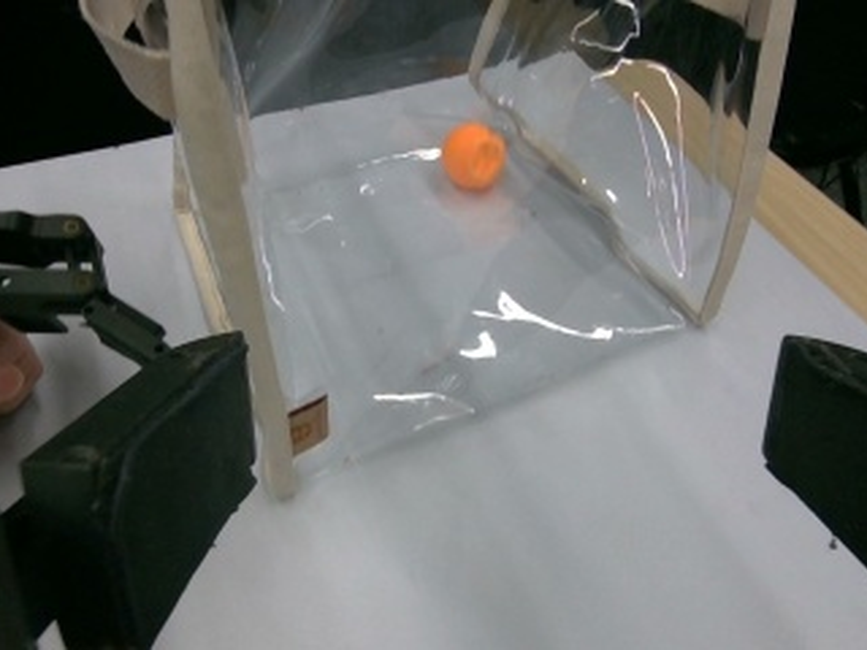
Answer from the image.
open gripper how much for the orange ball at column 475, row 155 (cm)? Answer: 3.9 cm
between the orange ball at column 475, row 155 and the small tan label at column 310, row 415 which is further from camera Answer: The orange ball
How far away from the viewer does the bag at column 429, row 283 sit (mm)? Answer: 343 mm
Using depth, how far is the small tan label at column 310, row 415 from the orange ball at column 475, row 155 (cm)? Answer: 21.7 cm
